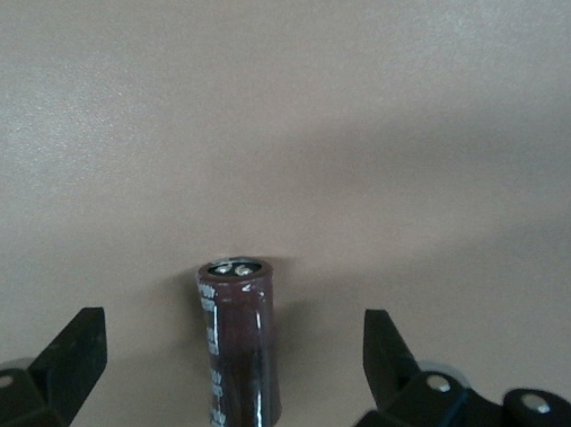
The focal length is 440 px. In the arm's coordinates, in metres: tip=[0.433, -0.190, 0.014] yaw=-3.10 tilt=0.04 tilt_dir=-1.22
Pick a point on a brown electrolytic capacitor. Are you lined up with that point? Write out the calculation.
Brown electrolytic capacitor: pixel (237, 339)
Going straight down, the gripper lands at: (234, 333)
Gap right in the picture ≈ 0.001 m
Gap up in the picture ≈ 0.000 m
Picture right, in the arm's axes = (cos(yaw), sin(yaw)) = (cos(-3.10), sin(-3.10)) = (-0.999, -0.042)
Picture up, in the arm's axes = (-sin(yaw), cos(yaw)) = (0.042, -0.999)
Move = gap right × picture right + gap up × picture up = 0.001 × (-0.999, -0.042) + 0.000 × (0.042, -0.999) = (-0.001, 0.000) m
Goal = tip + move = (0.433, -0.190) + (-0.001, 0.000) = (0.432, -0.190) m
Length of the move = √((-0.001)² + 0.000²) = 0.001 m
Lined up (within 0.02 m)? 0.001 < 0.02, so yes
